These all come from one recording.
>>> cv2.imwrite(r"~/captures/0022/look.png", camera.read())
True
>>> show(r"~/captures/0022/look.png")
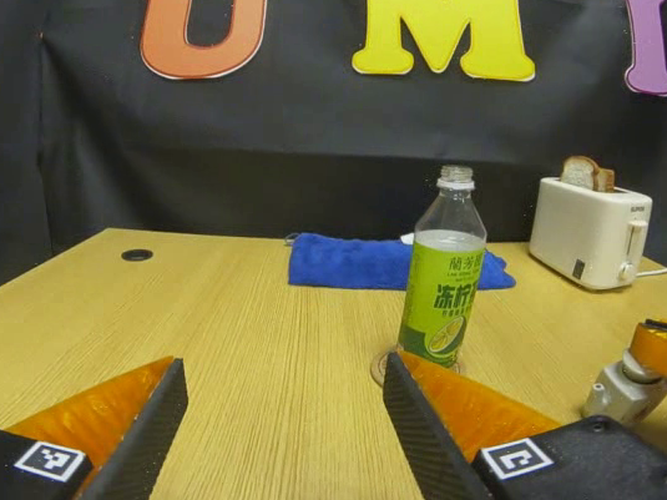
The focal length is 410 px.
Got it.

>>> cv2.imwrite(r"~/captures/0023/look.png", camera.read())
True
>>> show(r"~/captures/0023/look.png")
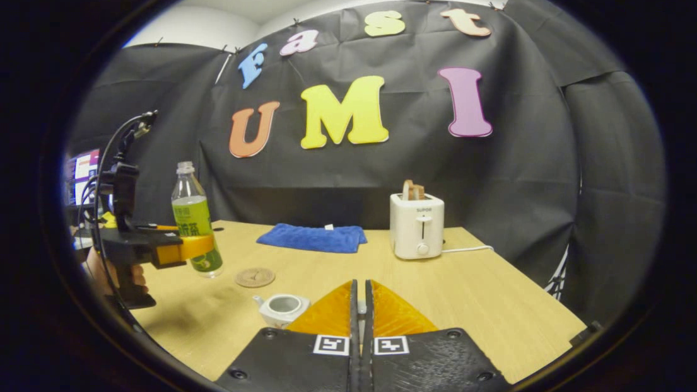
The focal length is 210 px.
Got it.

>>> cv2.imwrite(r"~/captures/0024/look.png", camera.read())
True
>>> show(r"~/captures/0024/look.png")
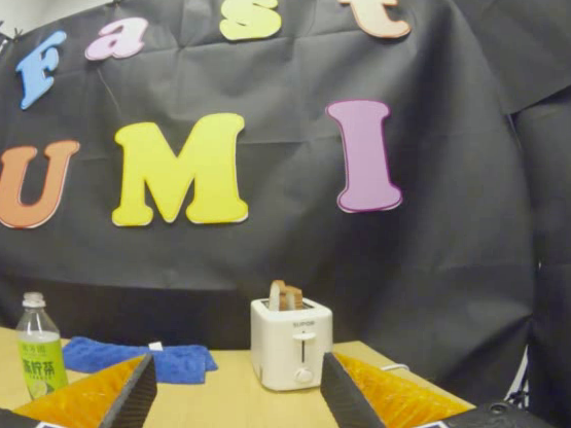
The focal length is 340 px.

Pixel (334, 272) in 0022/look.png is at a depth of 56.0 centimetres.
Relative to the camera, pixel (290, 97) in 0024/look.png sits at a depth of 86.0 centimetres.
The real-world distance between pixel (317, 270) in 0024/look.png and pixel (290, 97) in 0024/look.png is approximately 51.0 centimetres.
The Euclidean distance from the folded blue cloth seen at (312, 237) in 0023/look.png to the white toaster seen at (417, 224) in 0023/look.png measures 36.2 centimetres.
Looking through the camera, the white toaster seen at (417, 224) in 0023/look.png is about 47.4 centimetres away.
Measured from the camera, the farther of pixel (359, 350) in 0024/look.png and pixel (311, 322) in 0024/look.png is pixel (359, 350) in 0024/look.png.
